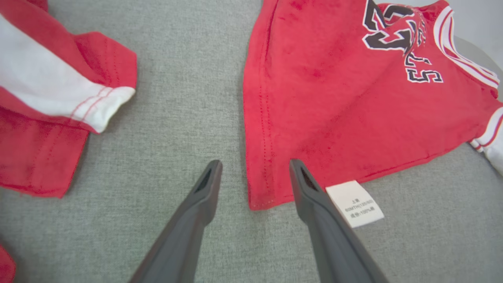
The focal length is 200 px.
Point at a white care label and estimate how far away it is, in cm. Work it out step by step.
Location: (354, 203)
Edges: (342, 183), (368, 223)
Apparent span = sqrt((368 - 342)^2 + (223 - 183)^2) = 48 px
True span ≈ 2.9 cm
Depth = focal length * true span / apparent span = 200 * 2.9 / 48 = 12.1 cm
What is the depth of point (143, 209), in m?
0.106
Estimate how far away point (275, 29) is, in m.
0.165
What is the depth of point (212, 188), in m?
0.085
